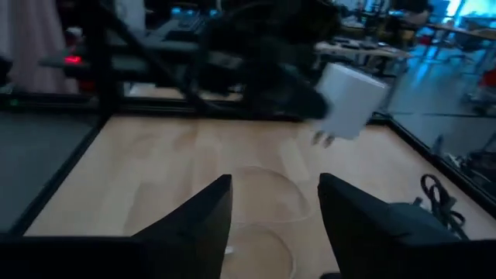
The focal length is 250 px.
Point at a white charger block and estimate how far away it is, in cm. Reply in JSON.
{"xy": [352, 90], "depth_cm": 16.2}
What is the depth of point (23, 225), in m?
0.325
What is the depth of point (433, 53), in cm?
451.4
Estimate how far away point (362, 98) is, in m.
0.165
